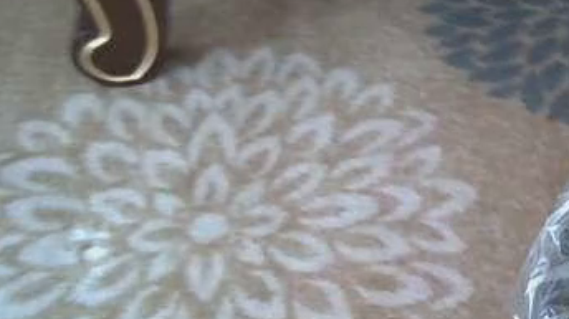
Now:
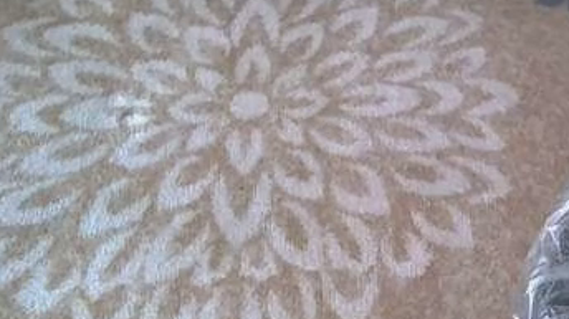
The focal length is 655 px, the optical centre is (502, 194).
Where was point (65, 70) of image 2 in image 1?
[23, 207]
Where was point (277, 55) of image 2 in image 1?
[234, 173]
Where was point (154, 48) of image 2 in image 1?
[112, 177]
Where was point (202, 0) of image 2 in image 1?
[159, 123]
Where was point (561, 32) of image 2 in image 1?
[514, 123]
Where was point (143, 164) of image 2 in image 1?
[102, 299]
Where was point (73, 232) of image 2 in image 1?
out of view
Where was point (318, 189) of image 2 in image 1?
[280, 309]
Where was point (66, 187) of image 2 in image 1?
out of view
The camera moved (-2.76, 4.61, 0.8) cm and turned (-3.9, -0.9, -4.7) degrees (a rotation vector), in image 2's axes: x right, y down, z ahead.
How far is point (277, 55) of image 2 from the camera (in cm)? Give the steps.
In image 1: (234, 173)
Lens distortion: small
With the camera's turn undone = (234, 173) rotated by (3.9, 0.9, 4.7) degrees = (249, 107)
Disparity in y = 107 - 55 = 52 px
Pixels from centre = 107 - 194 = -87 px
Depth = (focal length * move down - pixels from centre * move ahead) / disparity = (655 * 4.61 - (-87) * 0.8) / 52 = (3019.55 - (-69.6)) / 52 = 3089.15 / 52 = 59.4 cm
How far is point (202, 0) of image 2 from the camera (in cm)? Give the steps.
In image 1: (159, 123)
Lens distortion: small
With the camera's turn undone = (159, 123) rotated by (3.9, 0.9, 4.7) degrees = (177, 51)
Disparity in y = 51 - 0 = 51 px
Pixels from centre = 51 - 194 = -143 px
Depth = (focal length * move down - pixels from centre * move ahead) / disparity = (655 * 4.61 - (-143) * 0.8) / 51 = (3019.55 - (-114.4)) / 51 = 3133.95 / 51 = 61.4 cm
